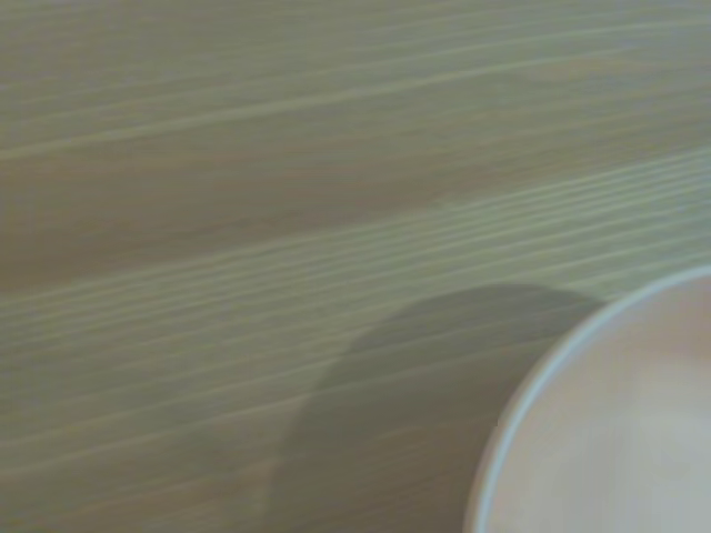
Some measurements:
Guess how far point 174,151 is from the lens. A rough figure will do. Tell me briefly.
Looks like 19 cm.
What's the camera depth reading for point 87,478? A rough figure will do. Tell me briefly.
It's about 16 cm away.
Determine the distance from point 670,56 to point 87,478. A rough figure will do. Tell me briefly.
I get 20 cm.
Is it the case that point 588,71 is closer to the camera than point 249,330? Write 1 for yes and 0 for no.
0
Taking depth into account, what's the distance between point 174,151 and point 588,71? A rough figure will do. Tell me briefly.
approx 12 cm
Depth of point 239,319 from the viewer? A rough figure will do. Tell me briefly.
The depth is 18 cm.
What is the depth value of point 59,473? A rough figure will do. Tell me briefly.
It's roughly 16 cm from the lens.
